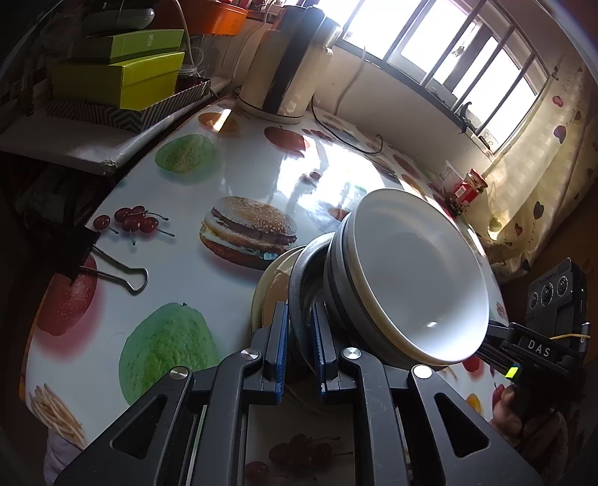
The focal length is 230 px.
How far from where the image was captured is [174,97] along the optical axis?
26.6 cm

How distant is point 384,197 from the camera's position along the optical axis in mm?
133

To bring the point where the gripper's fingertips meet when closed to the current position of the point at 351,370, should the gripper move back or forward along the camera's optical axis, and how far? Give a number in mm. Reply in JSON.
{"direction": "back", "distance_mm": 59}

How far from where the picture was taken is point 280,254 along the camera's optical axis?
0.21 metres

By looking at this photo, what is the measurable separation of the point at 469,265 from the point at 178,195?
263mm

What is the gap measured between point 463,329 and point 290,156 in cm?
30.9

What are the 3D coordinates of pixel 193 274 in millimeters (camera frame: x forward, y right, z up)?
(170, -83, -19)

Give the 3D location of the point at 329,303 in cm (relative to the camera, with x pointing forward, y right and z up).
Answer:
(10.8, 1.6, -2.5)

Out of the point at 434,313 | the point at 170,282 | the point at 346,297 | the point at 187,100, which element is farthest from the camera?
the point at 187,100

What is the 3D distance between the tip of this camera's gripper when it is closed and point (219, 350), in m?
0.07

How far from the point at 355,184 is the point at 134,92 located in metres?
0.39

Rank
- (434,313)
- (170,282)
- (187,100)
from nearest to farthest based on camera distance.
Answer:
(434,313), (170,282), (187,100)

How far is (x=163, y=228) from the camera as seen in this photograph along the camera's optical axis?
0.18 meters

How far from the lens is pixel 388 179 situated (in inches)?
16.92

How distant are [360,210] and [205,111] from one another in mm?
353

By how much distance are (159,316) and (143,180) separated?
14.9 centimetres

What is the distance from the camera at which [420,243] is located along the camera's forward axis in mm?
147

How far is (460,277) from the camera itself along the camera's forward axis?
5.24 inches

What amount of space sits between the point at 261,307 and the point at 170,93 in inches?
16.45

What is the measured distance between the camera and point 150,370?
116 millimetres

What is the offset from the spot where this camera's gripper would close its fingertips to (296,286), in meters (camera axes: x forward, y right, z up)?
(-0.005, 0.000, 0.015)

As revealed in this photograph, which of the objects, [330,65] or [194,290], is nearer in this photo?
[194,290]

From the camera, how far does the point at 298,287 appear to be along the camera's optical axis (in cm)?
12.5

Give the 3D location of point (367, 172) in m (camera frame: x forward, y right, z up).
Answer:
(0.404, 0.134, 0.148)

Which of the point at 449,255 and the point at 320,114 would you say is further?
the point at 320,114

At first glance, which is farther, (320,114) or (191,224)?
(320,114)

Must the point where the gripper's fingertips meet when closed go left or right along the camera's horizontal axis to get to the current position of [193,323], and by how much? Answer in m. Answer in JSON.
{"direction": "left", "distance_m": 0.075}
